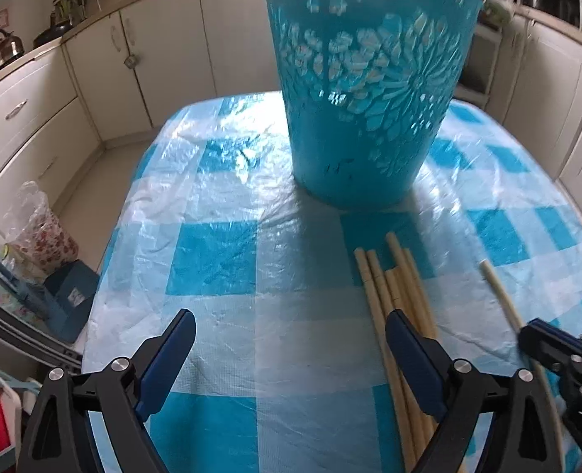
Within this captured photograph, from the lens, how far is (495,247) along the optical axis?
0.503 feet

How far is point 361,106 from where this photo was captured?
0.112 m

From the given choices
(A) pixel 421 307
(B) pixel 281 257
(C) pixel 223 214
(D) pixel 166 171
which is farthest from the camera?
(D) pixel 166 171

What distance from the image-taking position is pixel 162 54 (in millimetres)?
779

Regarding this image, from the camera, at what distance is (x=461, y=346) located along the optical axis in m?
0.112

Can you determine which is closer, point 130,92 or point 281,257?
point 281,257

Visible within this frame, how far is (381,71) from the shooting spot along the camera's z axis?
0.307 ft

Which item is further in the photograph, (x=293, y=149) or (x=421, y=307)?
(x=293, y=149)

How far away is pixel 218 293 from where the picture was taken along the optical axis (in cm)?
14.0

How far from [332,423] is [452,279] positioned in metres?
0.113

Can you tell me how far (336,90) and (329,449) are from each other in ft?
0.562

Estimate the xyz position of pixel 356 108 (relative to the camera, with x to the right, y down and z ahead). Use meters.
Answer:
(0.033, -0.064, 0.114)

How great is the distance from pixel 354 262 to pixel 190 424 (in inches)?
5.13

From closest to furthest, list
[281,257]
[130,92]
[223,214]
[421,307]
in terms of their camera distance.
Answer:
[421,307] < [281,257] < [223,214] < [130,92]

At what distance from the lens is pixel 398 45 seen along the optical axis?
0.081 meters

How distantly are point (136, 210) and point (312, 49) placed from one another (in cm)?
17.1

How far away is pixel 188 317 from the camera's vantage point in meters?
0.104

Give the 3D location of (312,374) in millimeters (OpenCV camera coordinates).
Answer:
(10, 67, 111)

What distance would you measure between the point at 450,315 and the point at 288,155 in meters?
0.182

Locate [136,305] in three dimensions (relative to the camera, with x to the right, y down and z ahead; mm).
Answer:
(-94, 42, 131)

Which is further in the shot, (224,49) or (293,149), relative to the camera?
(224,49)

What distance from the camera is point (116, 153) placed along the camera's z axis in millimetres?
1081

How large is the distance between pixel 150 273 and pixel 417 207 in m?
0.197
